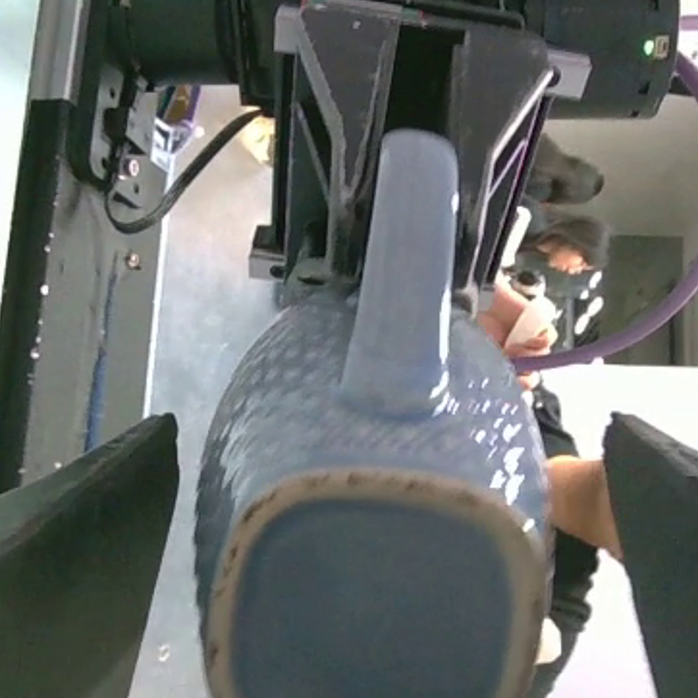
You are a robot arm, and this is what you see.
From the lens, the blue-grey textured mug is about 9 cm away.
